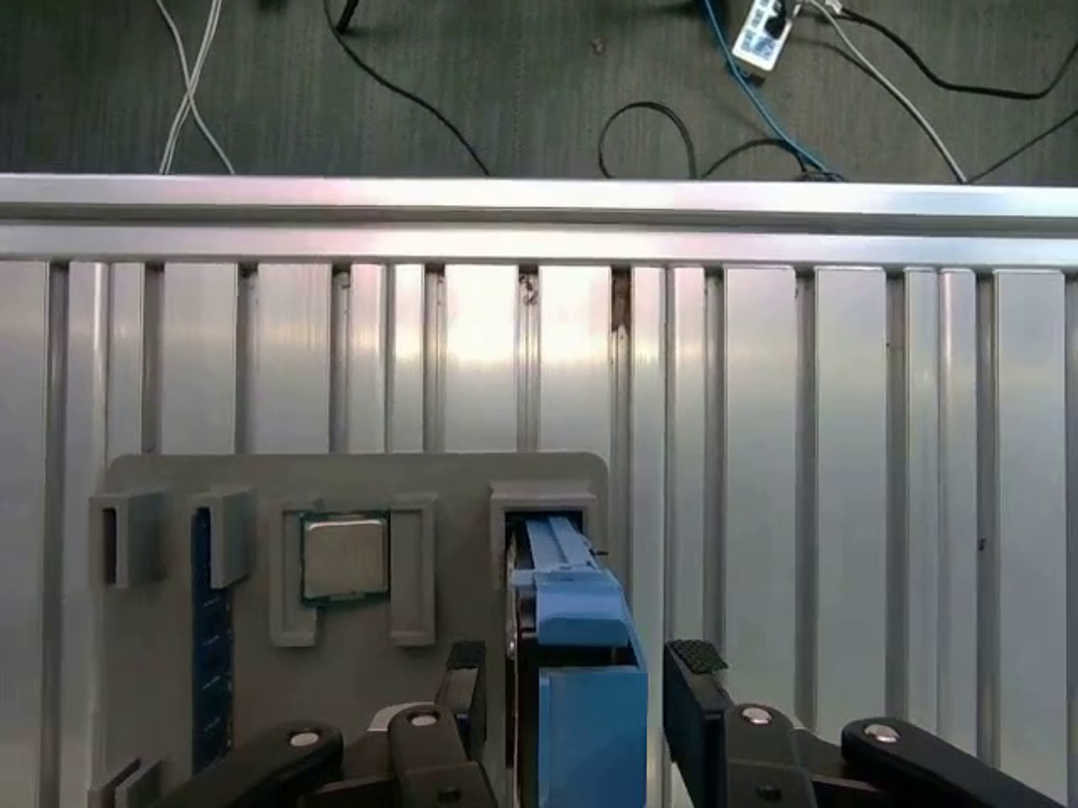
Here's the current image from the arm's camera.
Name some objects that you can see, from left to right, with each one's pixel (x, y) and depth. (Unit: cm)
silver CPU chip: [344, 558], 26.4 cm
white power strip: [755, 49], 113.1 cm

